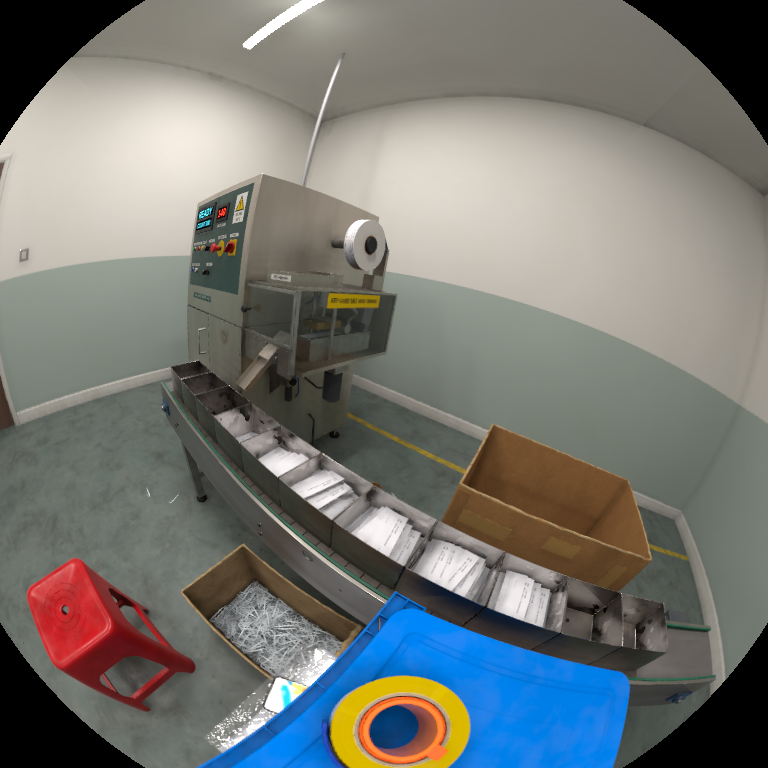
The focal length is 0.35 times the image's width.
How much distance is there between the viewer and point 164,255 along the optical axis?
1.55 m

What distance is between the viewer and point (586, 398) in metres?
1.55

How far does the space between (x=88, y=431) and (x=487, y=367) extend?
9.671 feet

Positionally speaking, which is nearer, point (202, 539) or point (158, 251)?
point (202, 539)

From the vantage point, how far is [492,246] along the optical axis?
5.471ft

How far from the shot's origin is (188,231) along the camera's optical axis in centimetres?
164.2

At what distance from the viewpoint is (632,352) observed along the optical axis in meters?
1.29

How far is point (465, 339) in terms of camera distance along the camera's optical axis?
1.96 m

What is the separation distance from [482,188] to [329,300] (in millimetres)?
1652

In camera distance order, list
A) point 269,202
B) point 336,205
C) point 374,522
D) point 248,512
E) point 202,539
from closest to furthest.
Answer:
point 374,522
point 248,512
point 269,202
point 202,539
point 336,205

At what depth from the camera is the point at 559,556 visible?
500 millimetres

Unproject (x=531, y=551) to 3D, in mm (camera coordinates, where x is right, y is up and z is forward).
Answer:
(383, -435, 542)

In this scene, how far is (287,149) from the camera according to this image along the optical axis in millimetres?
1974

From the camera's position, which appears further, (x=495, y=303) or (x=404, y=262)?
(x=404, y=262)

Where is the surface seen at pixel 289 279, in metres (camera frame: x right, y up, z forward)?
(-0.288, 0.319, 0.757)

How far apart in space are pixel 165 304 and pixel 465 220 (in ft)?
8.31

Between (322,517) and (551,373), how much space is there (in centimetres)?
179.2

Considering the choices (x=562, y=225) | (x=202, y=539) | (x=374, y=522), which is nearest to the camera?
(x=374, y=522)

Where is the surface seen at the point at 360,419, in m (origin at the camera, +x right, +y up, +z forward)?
(-0.178, -0.269, 2.046)

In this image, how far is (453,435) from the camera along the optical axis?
6.761 ft

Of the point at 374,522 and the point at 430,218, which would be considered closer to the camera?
the point at 374,522

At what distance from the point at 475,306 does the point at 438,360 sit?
0.52 meters

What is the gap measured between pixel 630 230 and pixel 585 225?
34.9 cm
